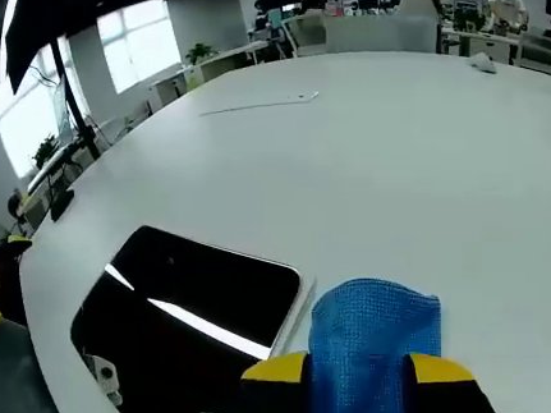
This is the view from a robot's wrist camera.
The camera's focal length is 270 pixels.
Prompt: How far away from the viewer does the folded blue cleaning cloth @ (371, 353) sit? Reply in plain English.
Response: It's 8.9 centimetres away.

Prompt: Please compute the straight-line distance between the spot at pixel (244, 23) and the folded blue cleaning cloth @ (371, 353). Reply in plain English.
Response: Approximately 610.5 centimetres.

Prompt: Which has the larger distance to the camera, the spot at pixel (244, 23) or the spot at pixel (411, 225)? Reply in plain English.
Response: That's the spot at pixel (244, 23).

Prompt: For this image, determine the depth of the spot at pixel (348, 178). Reply in plain English.
Response: Maybe 24.1 centimetres.

Prompt: Which is at less depth: the spot at pixel (301, 21) or the spot at pixel (425, 206)? Reply in plain English.
Response: It's the spot at pixel (425, 206).

Prompt: Give me the range from the camera to the spot at pixel (384, 77). Reply in plain English.
Response: It's roughly 52.1 centimetres from the lens.

